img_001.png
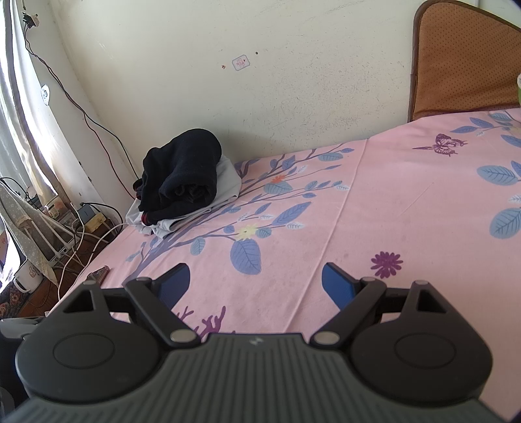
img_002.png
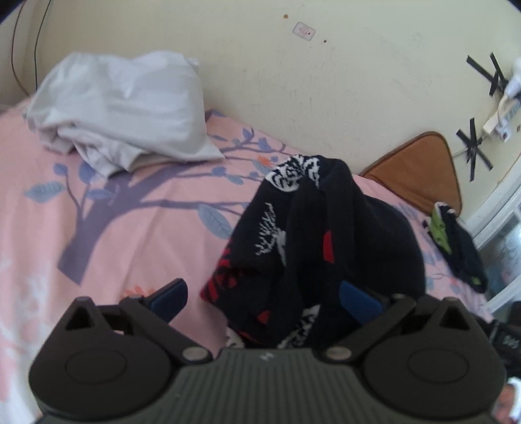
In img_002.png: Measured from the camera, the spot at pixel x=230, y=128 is 38.5cm away.
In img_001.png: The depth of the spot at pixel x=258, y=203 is 35.8cm.
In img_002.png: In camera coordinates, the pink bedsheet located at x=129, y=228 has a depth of 17.3cm.
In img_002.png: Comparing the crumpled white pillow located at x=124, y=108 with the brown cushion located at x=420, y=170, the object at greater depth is the brown cushion.
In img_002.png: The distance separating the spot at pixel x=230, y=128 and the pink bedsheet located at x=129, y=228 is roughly 27.3cm.
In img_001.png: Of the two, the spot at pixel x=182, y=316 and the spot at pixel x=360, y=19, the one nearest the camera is the spot at pixel x=182, y=316.
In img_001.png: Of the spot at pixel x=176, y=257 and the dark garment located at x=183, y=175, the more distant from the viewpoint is the dark garment located at x=183, y=175.
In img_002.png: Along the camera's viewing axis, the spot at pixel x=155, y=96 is 23.9cm out.
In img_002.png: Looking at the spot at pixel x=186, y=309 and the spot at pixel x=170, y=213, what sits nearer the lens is the spot at pixel x=186, y=309.
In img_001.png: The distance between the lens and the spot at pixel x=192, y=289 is 24.9cm.
